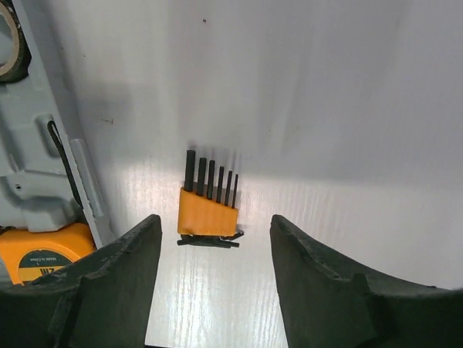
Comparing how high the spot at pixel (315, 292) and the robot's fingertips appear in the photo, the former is lower.
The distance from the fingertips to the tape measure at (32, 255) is 4.5 inches.
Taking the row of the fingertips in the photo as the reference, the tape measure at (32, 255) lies below it.
